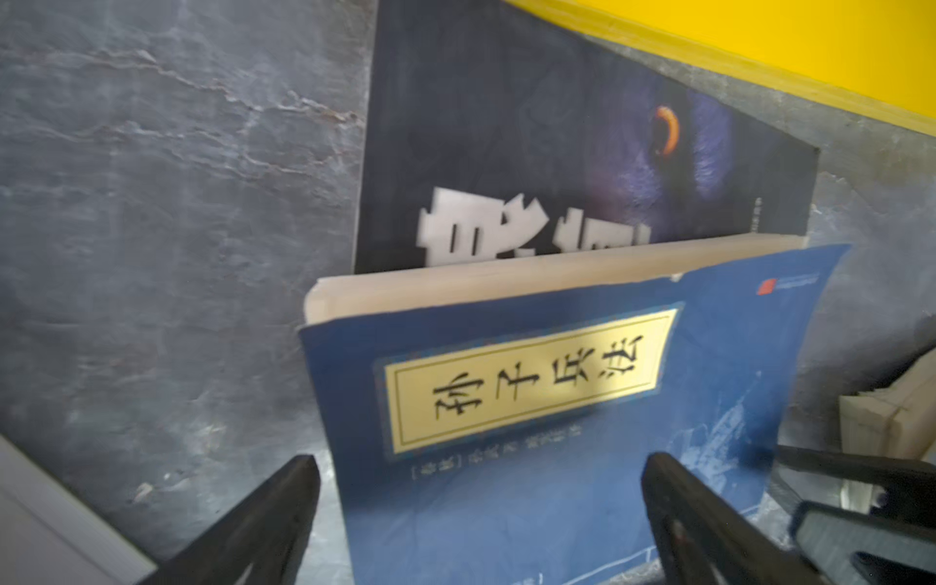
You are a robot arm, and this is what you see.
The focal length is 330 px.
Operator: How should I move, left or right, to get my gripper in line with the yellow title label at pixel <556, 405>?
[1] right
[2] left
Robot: 1
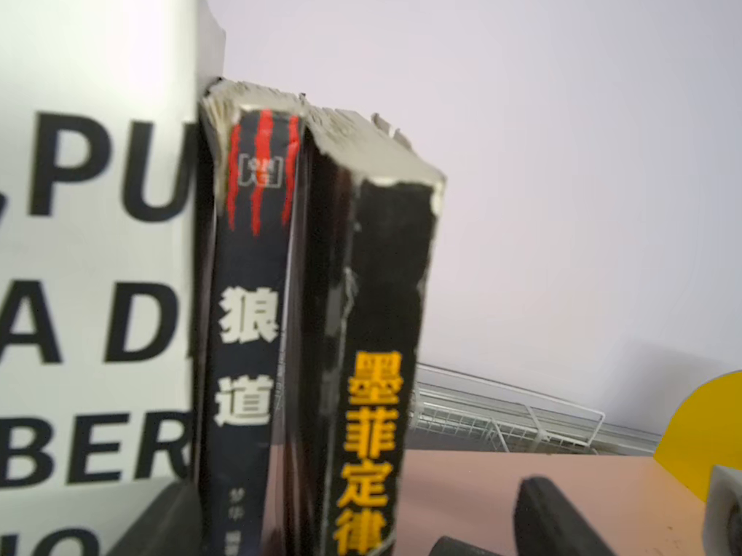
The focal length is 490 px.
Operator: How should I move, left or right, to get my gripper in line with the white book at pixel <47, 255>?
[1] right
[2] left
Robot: 2
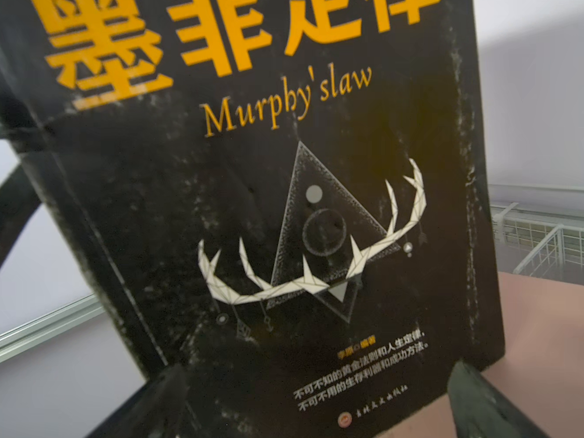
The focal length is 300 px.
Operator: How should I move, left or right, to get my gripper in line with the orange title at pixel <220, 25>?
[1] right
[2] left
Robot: 2
